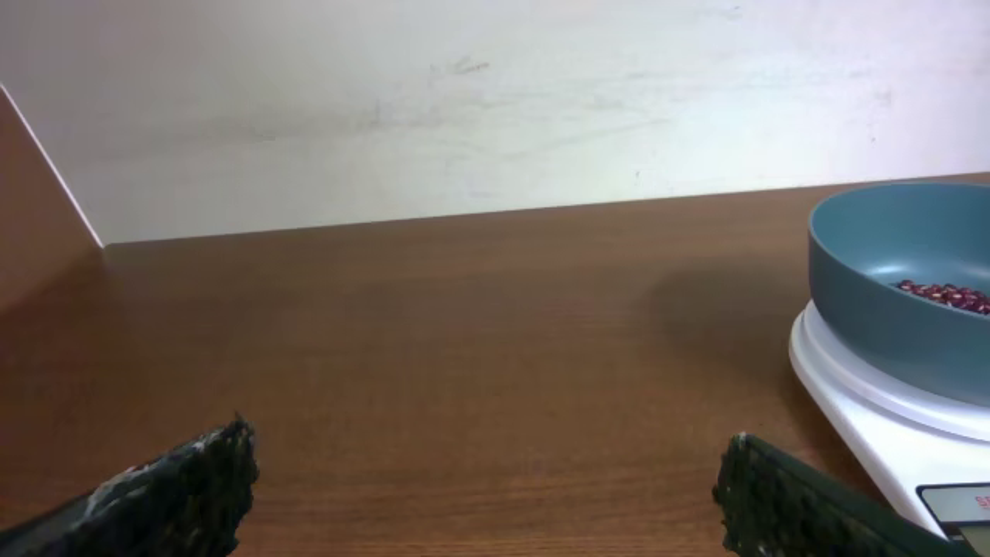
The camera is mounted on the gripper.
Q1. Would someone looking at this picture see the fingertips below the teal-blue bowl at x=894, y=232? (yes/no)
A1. Yes

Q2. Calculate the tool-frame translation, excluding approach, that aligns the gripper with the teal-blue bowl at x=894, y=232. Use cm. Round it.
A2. right: 27 and down: 5

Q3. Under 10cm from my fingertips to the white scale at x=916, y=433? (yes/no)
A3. No

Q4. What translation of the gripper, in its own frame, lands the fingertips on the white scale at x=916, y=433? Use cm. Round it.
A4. right: 22, down: 11 and forward: 13

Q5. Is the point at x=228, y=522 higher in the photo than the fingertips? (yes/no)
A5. No

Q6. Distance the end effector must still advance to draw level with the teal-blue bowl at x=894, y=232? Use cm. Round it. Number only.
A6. 25

